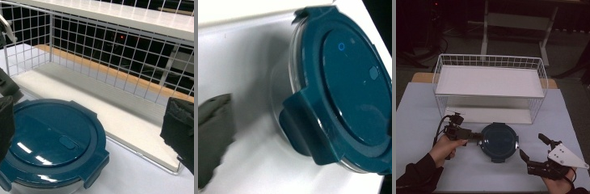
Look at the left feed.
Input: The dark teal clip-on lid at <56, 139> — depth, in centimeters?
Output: 21.9 centimeters
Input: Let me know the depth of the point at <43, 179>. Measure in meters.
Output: 0.175 meters
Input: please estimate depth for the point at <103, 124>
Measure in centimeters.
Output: 34.3 centimeters
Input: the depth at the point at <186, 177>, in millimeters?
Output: 294 millimeters
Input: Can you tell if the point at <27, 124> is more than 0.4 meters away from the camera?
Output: No
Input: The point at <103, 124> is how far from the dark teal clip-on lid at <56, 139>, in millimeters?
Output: 138 millimeters
